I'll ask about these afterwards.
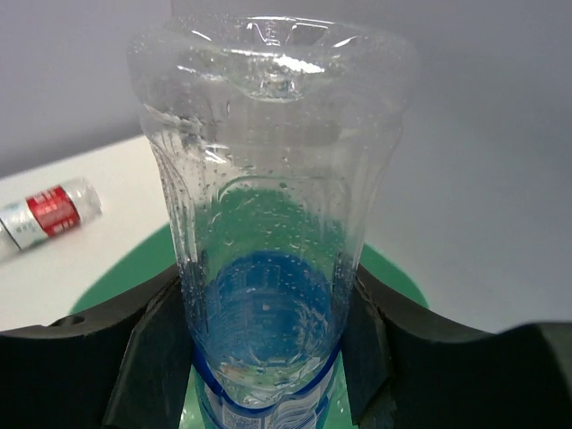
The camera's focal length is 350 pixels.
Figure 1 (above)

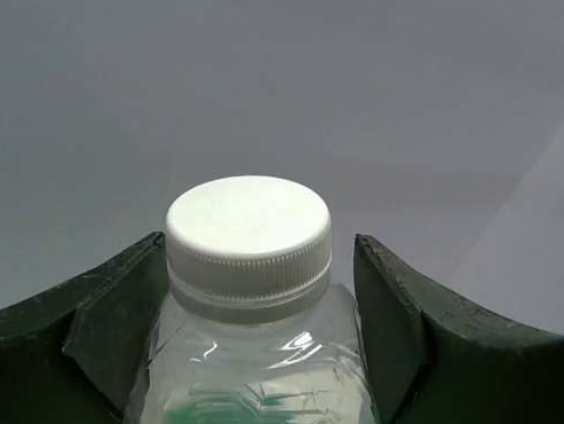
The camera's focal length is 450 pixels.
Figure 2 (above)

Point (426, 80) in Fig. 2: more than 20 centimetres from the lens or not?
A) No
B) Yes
B
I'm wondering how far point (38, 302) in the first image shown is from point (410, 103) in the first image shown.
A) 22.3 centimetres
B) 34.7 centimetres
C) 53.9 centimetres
C
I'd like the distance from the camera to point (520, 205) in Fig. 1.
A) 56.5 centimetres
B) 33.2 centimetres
B
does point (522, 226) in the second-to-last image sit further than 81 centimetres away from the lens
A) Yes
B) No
B
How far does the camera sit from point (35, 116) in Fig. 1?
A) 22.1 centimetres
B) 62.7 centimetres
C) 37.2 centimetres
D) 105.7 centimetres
B
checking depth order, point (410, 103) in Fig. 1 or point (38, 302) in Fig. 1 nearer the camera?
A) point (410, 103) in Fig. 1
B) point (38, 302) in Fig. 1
A
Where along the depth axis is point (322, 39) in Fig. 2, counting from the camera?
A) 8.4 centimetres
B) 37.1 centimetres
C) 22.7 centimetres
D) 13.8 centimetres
B
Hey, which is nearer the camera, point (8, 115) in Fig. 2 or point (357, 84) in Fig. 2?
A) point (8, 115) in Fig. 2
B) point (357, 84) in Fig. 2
A
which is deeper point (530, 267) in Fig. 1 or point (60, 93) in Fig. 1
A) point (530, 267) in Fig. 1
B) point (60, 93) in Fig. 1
B
